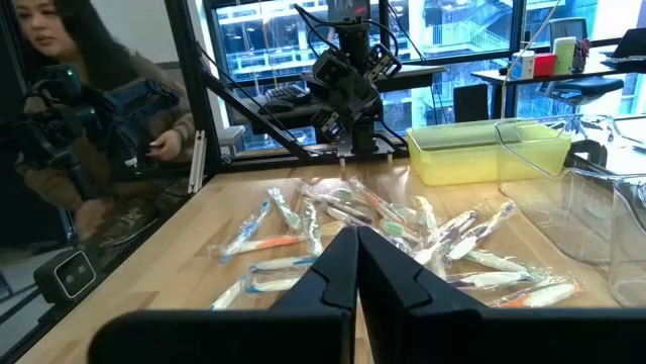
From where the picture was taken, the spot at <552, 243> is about 0.39 m away.
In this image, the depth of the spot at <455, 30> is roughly 3.61 m.
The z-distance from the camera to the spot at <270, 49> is 3.63 m.
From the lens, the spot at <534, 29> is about 3.44 m away.
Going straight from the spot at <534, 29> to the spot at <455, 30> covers 0.80 m.
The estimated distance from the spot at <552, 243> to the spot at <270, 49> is 3.71 m.
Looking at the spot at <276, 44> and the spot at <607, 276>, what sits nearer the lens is the spot at <607, 276>.
